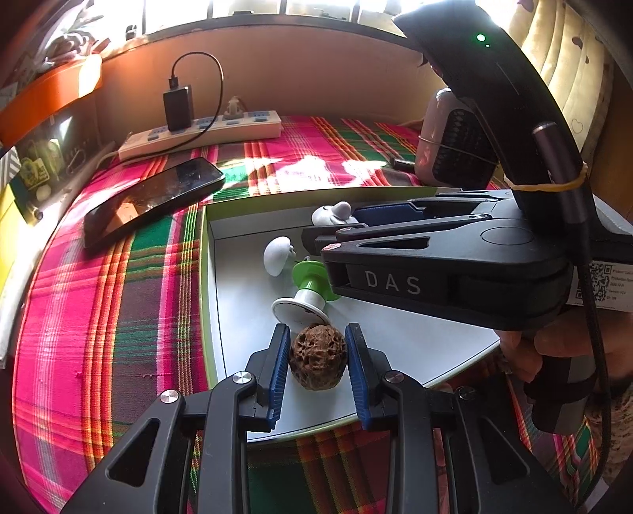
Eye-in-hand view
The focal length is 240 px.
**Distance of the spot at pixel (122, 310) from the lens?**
Close to 13.0 cm.

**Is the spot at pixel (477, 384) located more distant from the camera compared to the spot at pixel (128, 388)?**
Yes.

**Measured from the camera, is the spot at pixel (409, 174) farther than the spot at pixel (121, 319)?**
Yes.

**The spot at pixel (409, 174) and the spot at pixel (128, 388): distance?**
~35.9 cm

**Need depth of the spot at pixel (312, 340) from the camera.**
The camera is 10.8 cm from the spot at pixel (312, 340).

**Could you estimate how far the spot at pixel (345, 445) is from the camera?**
I'd say 10.2 cm.

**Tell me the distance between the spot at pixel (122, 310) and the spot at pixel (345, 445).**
They're about 16.6 cm apart.

